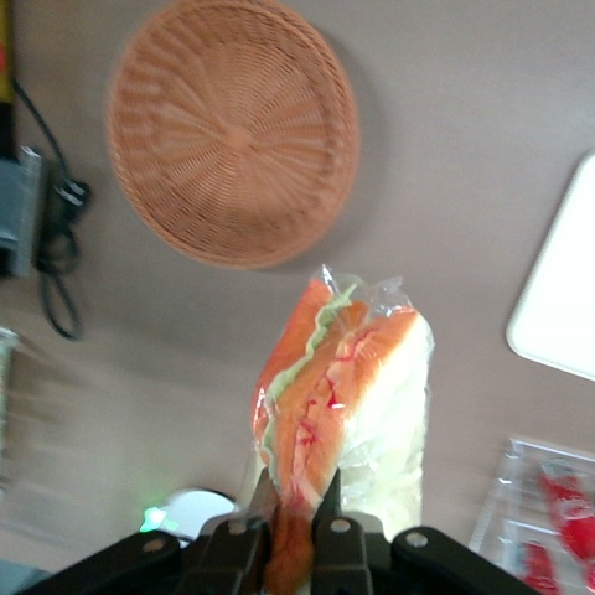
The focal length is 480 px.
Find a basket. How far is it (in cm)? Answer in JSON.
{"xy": [229, 130], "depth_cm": 57.0}
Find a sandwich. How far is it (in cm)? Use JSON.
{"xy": [347, 403], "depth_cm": 14.7}
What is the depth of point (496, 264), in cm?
58.7
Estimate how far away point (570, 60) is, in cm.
51.6
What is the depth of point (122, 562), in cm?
9.8
